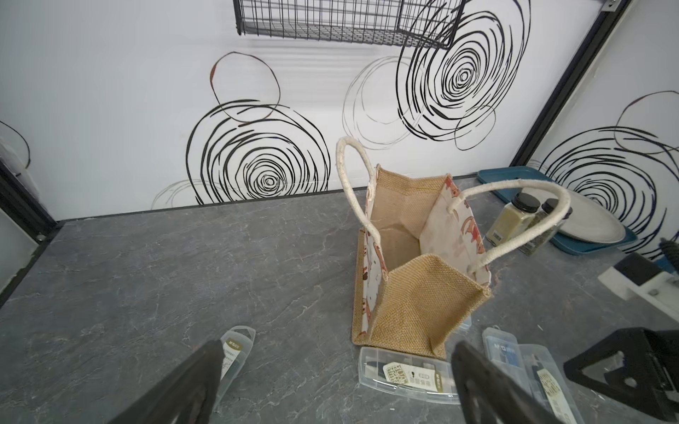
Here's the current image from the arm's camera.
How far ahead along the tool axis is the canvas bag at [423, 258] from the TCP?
154 millimeters
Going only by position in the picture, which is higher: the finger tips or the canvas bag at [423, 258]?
the canvas bag at [423, 258]
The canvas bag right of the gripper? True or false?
true
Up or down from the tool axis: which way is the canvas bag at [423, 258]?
down
